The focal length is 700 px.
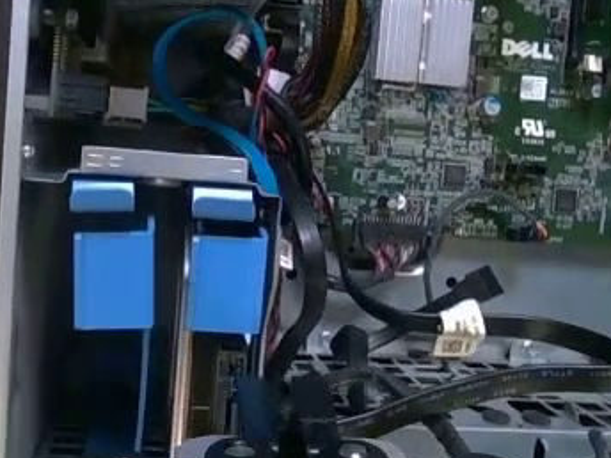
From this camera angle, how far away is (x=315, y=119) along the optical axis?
26.6 cm

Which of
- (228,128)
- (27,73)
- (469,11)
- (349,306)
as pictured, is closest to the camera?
(27,73)

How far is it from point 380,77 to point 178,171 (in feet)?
0.539

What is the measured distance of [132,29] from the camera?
24.7 centimetres

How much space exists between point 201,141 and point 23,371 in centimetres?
9.3

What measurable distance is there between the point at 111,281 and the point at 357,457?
0.293ft

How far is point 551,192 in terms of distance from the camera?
0.354 meters

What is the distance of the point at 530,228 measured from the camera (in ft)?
1.128

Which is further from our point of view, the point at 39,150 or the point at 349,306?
the point at 349,306

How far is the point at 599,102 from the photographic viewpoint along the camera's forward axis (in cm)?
35.3

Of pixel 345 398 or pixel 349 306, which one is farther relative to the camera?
pixel 349 306

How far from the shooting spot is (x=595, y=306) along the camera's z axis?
0.381 meters

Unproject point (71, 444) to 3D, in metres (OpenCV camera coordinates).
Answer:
(-0.090, 0.083, 0.267)

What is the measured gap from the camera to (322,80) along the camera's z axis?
0.257m

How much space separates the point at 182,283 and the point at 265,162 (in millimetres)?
58

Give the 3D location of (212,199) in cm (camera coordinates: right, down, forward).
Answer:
(-2.4, -0.8, 18.1)

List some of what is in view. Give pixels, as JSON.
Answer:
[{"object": "black disk wire", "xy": [457, 329]}]

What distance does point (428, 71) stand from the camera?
32.5cm
